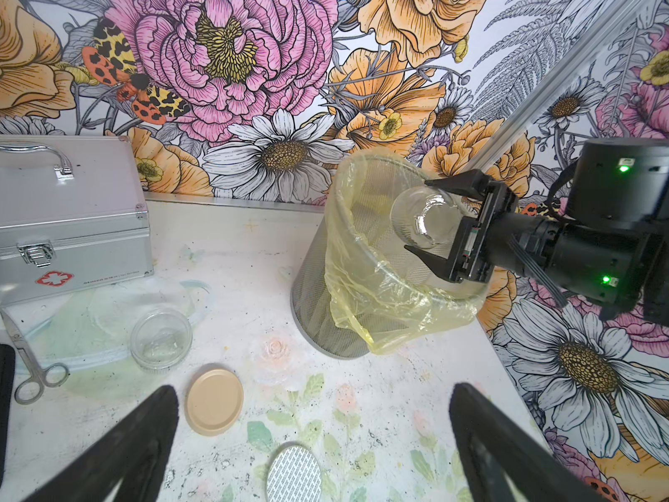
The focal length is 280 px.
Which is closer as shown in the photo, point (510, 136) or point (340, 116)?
point (340, 116)

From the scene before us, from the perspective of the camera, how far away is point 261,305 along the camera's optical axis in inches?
21.19

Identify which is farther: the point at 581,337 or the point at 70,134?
the point at 581,337

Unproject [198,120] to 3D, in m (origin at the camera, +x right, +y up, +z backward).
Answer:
(-0.256, 0.229, -0.506)

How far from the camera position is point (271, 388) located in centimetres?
46.5

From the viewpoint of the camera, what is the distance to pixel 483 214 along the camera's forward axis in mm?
317

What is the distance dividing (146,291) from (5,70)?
34.5cm

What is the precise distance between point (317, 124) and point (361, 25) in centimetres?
18.3

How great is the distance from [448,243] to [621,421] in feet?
1.954

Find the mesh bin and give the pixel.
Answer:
(315,305)

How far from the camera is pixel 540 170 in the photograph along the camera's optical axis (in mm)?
729

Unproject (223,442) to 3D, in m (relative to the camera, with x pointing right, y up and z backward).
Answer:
(-0.160, -0.255, -0.399)

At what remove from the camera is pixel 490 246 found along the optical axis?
1.036 feet

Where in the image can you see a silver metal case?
(34, 217)

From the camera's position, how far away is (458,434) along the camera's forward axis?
98 millimetres

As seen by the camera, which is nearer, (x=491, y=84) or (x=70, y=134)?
(x=70, y=134)

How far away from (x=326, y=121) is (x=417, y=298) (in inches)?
17.03

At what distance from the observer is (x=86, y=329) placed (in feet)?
1.306

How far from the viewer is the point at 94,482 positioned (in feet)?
0.195
